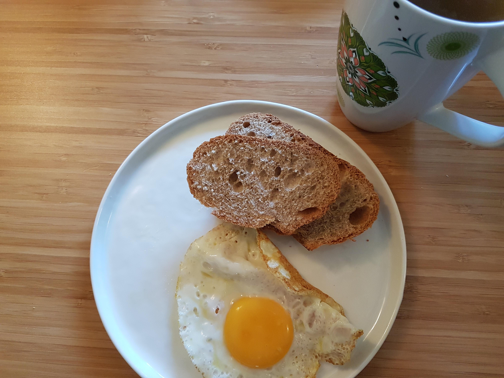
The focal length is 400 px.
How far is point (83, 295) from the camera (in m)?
0.26
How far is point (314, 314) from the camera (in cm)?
23.7
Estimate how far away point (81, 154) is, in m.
0.28
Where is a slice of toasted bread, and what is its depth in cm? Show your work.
Pixel: (262, 182)
Edge pixels: (187, 171), (338, 191)
Size in the image = sqrt((338 - 187)^2 + (191 - 171)^2) = 152 px
Actual size: about 9.2 cm
Depth = focal length * actual size / size in the image = 400 * 9.2 / 152 = 24.2 cm
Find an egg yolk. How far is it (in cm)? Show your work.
Pixel: (258, 331)
Edge pixels: (244, 297), (271, 365)
Size in the image = sqrt((271 - 244)^2 + (365 - 297)^2) = 73 px
Actual size: about 4.4 cm
Depth = focal length * actual size / size in the image = 400 * 4.4 / 73 = 24.1 cm
